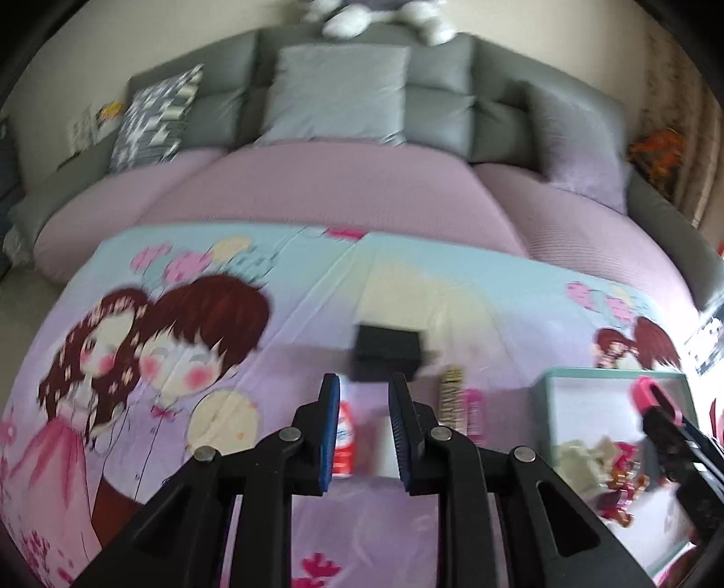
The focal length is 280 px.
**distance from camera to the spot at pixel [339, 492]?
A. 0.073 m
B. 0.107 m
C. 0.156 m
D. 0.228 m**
C. 0.156 m

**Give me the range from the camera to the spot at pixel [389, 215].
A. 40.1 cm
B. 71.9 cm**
A. 40.1 cm

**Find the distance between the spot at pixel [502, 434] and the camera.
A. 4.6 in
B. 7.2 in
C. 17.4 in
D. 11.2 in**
B. 7.2 in

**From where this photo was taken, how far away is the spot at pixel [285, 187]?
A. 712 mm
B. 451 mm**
B. 451 mm

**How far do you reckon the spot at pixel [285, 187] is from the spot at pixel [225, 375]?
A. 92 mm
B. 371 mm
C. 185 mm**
B. 371 mm

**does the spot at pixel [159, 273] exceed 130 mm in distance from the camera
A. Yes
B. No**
A. Yes

